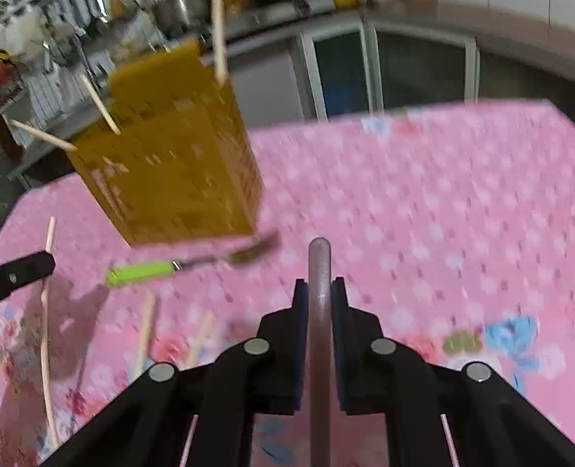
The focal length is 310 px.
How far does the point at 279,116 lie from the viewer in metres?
1.249

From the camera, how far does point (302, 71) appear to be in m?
1.124

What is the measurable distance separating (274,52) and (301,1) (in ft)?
0.817

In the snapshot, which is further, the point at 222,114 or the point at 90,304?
the point at 90,304

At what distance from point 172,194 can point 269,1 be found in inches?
48.60

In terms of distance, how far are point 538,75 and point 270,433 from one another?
998 mm

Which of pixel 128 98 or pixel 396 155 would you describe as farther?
pixel 396 155

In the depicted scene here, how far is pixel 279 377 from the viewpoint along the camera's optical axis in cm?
7.4

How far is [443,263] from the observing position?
210 millimetres

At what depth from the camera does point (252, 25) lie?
951 mm

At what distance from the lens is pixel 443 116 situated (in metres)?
0.341

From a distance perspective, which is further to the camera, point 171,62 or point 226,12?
point 226,12

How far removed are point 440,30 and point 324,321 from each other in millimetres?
1063

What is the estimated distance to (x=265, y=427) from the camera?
0.538 ft

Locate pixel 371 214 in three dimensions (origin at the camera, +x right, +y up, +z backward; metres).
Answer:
(0.072, 0.016, -0.261)

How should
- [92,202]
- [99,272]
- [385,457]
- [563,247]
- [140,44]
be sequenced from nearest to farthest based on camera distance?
1. [385,457]
2. [563,247]
3. [99,272]
4. [92,202]
5. [140,44]

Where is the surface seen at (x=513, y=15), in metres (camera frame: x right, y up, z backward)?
(0.923, 0.895, -0.786)

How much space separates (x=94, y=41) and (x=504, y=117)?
5.159ft

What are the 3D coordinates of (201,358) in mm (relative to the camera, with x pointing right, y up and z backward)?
(-62, -90, -204)

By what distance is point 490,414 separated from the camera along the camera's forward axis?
0.049 m

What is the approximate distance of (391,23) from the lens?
3.051 feet

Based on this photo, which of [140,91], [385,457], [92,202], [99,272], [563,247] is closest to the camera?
[385,457]

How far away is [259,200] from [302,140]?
11.2 centimetres
